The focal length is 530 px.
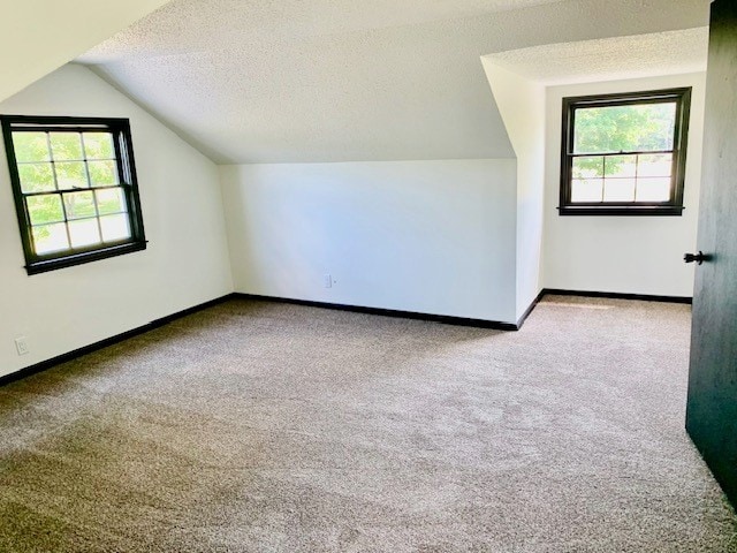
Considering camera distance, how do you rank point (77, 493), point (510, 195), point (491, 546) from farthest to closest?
point (510, 195), point (77, 493), point (491, 546)

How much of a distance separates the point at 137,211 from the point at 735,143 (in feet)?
14.0

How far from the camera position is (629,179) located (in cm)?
491

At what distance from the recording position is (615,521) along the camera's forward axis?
2.12 meters

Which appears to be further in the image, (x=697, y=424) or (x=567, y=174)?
(x=567, y=174)

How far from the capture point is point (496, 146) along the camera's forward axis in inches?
158

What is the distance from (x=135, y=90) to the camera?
430 cm

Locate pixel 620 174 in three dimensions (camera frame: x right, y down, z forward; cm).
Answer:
(232, -94, 492)

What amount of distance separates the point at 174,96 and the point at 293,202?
1423 millimetres

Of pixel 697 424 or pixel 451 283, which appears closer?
pixel 697 424

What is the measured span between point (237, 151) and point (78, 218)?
5.01ft

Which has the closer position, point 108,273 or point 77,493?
point 77,493

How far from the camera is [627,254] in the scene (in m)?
5.08

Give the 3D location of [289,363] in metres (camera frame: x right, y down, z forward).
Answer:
(-0.58, 0.64, 3.90)

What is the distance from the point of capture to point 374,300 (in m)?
4.99

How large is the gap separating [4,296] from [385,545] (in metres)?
3.17

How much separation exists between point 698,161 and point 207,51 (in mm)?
4114

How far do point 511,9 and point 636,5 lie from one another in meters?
0.57

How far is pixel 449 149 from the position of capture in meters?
4.19

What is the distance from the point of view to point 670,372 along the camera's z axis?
3.46 metres

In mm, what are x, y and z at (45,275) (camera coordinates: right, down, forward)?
(-2373, -4, 3916)

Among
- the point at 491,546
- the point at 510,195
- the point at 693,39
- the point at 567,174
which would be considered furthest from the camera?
the point at 567,174

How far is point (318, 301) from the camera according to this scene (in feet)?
17.4
